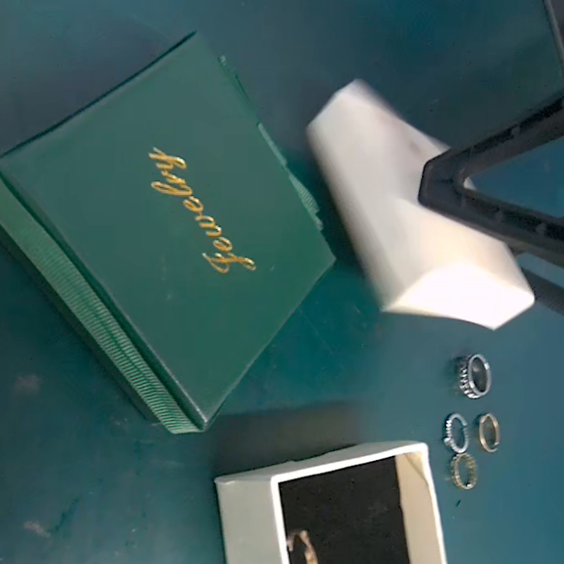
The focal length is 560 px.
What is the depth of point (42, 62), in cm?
17.7
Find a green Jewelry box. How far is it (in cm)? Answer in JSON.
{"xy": [151, 205], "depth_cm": 15.6}
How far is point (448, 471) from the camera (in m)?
0.283
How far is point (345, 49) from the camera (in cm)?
27.1
